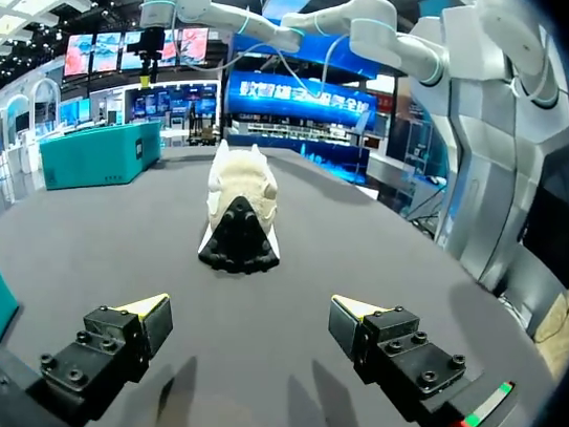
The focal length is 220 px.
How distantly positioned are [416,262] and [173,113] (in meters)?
6.419

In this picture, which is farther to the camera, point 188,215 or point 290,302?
point 188,215

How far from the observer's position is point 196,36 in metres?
3.857

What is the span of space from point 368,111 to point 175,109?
16.404ft

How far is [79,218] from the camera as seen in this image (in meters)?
0.264

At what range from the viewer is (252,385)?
4.58 inches

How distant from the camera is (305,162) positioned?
86.2 cm

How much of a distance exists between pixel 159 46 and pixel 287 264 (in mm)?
666

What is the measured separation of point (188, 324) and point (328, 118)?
2.754 metres

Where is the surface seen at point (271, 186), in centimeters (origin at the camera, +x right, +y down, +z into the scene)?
(-1.3, -2.8, 22.7)

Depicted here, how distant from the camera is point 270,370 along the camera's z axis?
13.0 cm

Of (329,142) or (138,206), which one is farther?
(329,142)

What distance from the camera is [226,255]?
22.3 centimetres

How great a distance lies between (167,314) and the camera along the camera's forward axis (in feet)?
0.284

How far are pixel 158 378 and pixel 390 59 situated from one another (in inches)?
27.66

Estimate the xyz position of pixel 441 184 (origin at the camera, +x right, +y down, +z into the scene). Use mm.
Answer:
(921, -174, 1047)

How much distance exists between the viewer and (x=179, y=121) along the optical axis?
5223 millimetres

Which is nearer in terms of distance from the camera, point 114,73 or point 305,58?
point 305,58

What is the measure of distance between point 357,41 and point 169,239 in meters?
0.583

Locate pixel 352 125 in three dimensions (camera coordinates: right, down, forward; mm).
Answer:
(900, -1134, 2628)

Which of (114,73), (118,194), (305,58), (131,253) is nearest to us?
(131,253)

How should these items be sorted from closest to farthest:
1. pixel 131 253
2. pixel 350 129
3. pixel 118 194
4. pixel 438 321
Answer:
pixel 438 321
pixel 131 253
pixel 118 194
pixel 350 129

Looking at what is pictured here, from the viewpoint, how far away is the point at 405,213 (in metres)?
2.332
